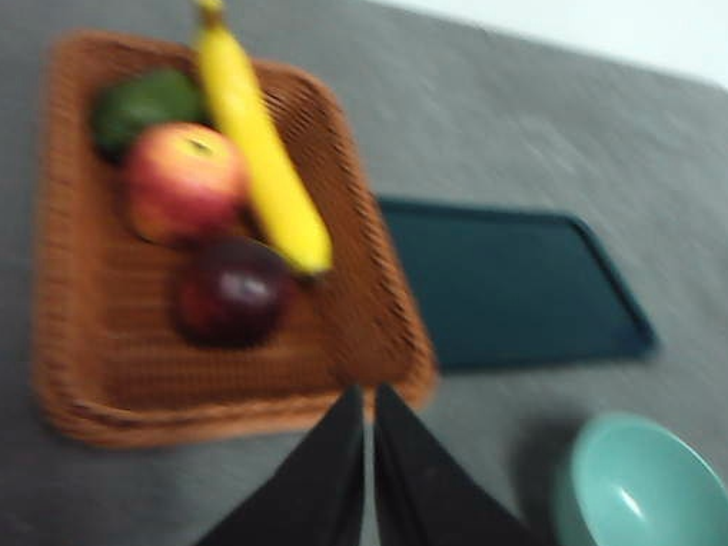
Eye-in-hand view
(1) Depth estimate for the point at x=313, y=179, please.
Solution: 0.465 metres
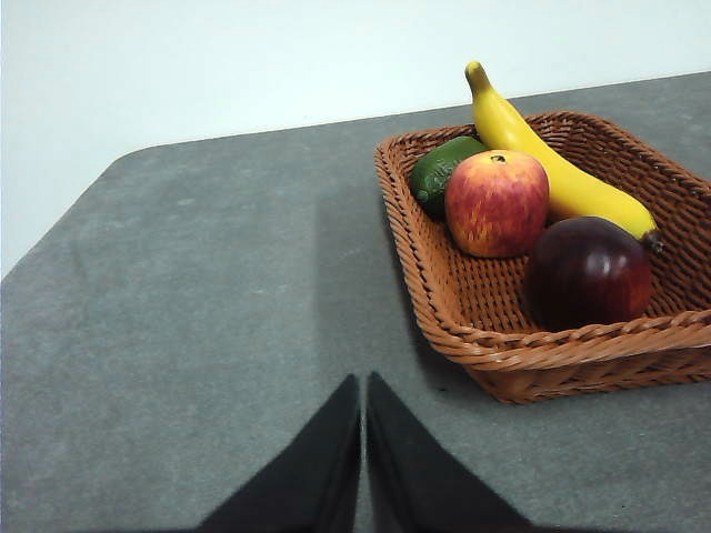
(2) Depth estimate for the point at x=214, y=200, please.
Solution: 0.516 metres
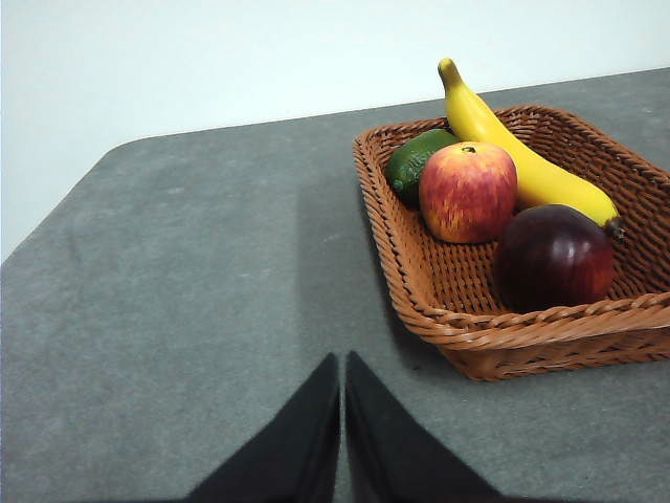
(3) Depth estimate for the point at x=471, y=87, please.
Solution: 0.712 metres
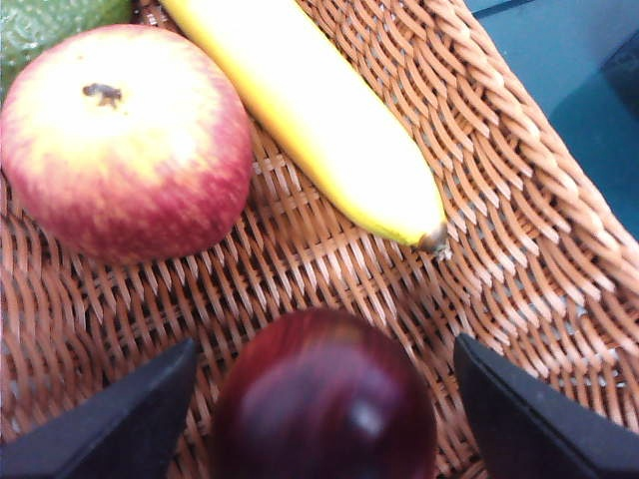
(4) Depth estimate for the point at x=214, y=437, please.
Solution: 0.111 metres
